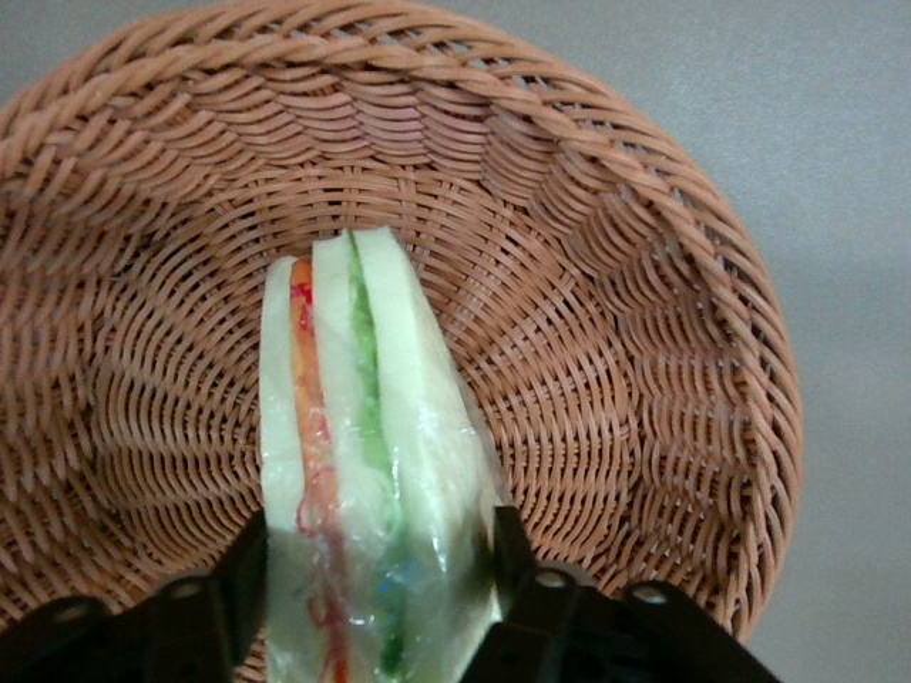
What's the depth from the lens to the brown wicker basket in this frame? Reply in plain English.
The range from the camera to the brown wicker basket is 205 mm.

